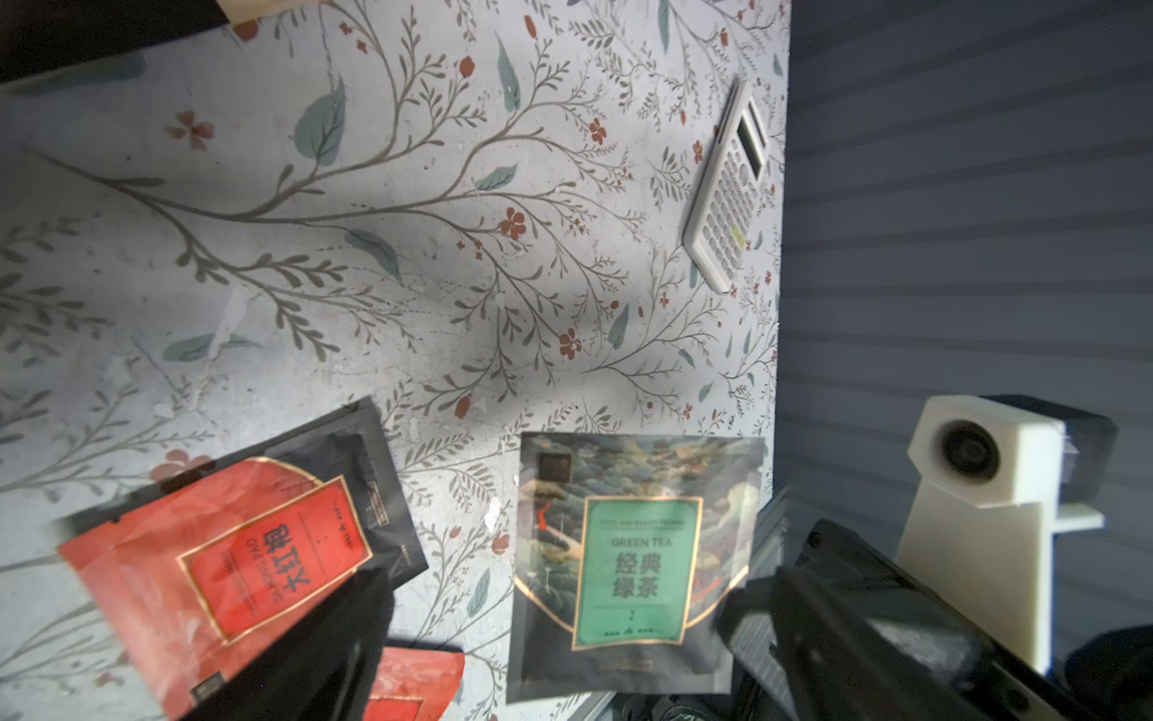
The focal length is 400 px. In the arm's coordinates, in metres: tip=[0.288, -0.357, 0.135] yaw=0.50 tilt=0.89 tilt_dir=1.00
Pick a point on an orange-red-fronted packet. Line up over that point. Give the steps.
Orange-red-fronted packet: pixel (210, 569)
Spot straight below the gripper: (381, 470)
Offset right in the picture ~ -0.055 m
Offset up in the picture ~ -0.018 m
Picture right, in the arm's axes = (cos(yaw), sin(yaw)) = (cos(0.50), sin(0.50)) = (0.878, 0.479)
Picture up, in the arm's axes = (-sin(yaw), cos(yaw)) = (-0.479, 0.878)
Move = offset right * picture right + offset up * picture up = -0.055 * (0.878, 0.479) + (-0.018) * (-0.479, 0.878) = (-0.040, -0.042) m
Target = tip + move = (0.288, -0.357) + (-0.040, -0.042) = (0.248, -0.399) m
Distance to move = sqrt((-0.040)**2 + (-0.042)**2) = 0.058 m
Already lined up (within 0.02 m)? 0.058 >= 0.02, so no
